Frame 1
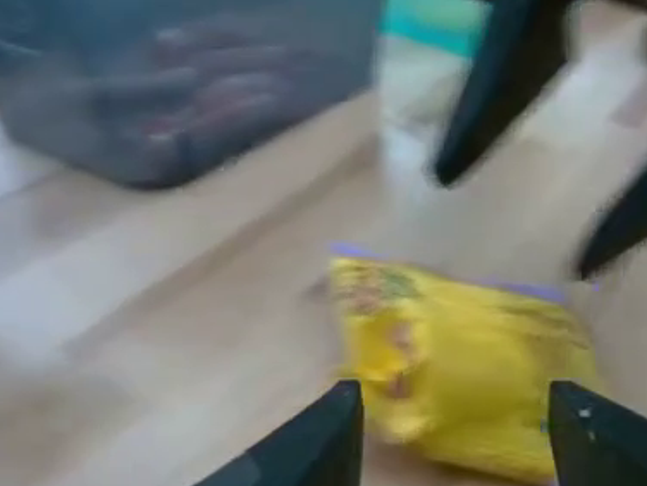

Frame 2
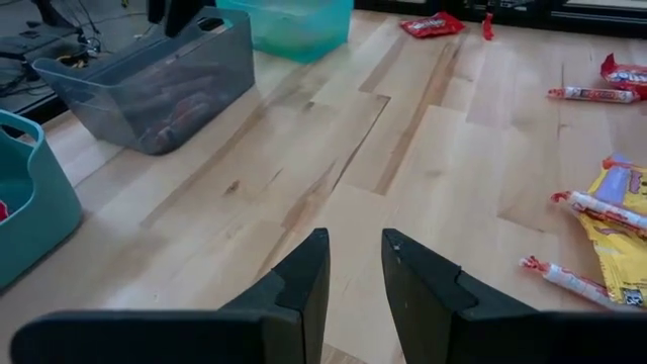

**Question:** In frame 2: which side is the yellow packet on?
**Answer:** right

